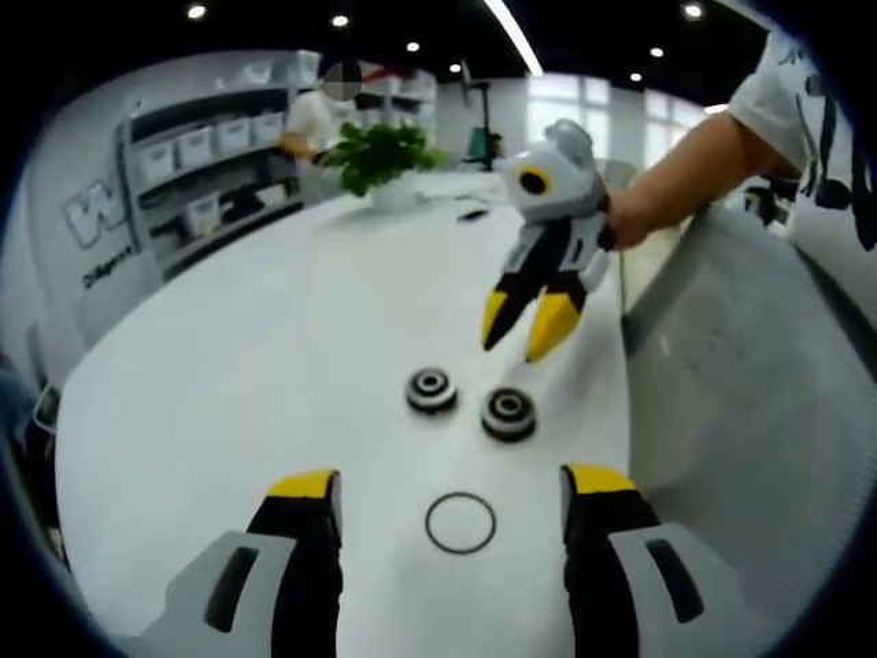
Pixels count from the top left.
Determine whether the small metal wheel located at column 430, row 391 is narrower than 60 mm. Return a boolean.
True
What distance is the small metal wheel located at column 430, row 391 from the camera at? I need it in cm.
22.3 cm
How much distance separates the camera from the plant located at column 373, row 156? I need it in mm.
675 mm
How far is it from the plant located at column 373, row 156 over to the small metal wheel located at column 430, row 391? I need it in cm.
72.5 cm
